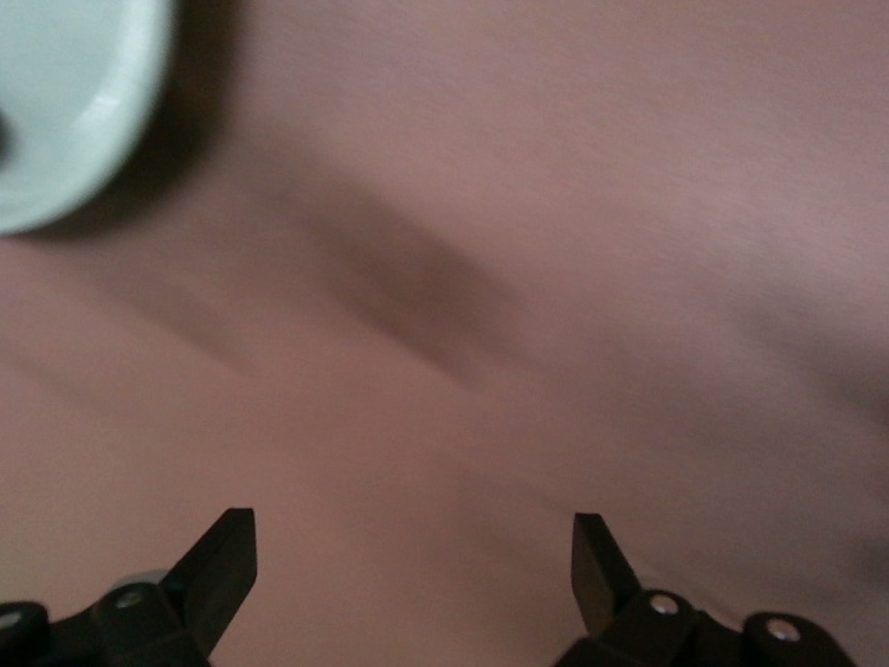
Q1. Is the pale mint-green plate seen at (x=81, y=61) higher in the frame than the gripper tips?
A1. yes

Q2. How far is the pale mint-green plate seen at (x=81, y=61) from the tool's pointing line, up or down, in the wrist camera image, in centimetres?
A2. up: 15.7

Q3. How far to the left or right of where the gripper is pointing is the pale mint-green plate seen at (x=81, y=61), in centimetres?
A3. left: 11.8

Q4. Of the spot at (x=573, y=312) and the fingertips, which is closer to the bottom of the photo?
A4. the fingertips

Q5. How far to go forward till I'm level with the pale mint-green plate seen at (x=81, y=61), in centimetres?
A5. 3.6

